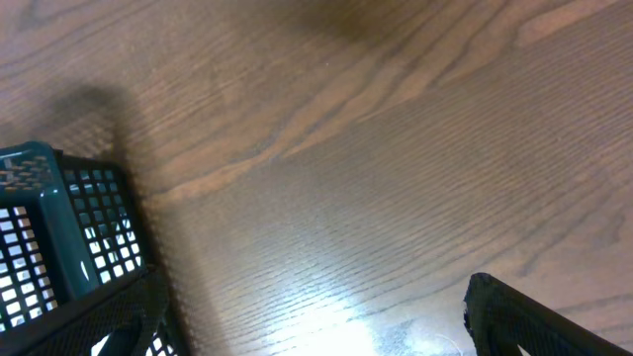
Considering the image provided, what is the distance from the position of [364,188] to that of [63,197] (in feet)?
0.780

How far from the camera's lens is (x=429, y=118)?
0.911 ft

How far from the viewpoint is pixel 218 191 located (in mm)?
307

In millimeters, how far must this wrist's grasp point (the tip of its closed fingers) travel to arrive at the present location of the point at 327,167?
202

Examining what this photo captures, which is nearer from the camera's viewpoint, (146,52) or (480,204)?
(480,204)

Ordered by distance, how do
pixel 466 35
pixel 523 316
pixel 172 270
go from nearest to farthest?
pixel 523 316 < pixel 466 35 < pixel 172 270

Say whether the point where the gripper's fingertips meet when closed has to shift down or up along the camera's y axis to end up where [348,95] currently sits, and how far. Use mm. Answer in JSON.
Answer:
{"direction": "up", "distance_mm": 107}

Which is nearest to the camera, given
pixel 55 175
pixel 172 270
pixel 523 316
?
pixel 523 316

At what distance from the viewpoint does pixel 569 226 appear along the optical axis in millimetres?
266

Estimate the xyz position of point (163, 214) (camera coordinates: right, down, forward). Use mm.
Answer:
(-148, 37, 315)

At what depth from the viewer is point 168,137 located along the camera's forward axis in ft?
1.021

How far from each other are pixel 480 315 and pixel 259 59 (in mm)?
271

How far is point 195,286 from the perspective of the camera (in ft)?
1.030

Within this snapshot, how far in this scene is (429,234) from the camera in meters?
0.282

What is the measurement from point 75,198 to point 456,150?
0.312 metres

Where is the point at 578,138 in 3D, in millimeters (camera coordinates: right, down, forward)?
(218, -31, 262)

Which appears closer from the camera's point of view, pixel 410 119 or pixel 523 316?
pixel 523 316

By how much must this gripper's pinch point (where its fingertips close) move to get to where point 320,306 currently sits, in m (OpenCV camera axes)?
(0.007, 0.085, 0.203)

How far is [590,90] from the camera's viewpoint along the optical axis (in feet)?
0.851

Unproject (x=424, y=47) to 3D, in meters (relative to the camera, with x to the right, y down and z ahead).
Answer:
(0.096, -0.111, 0.276)

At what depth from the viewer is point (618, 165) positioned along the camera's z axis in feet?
0.849

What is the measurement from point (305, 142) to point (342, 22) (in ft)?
0.368

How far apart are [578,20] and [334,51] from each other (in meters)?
0.199

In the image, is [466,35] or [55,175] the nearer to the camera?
[55,175]

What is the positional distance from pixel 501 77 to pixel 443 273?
17.5 cm

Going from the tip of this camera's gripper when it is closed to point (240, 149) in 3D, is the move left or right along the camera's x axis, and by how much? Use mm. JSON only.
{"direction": "left", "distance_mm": 68}

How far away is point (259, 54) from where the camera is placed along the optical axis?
0.296 m
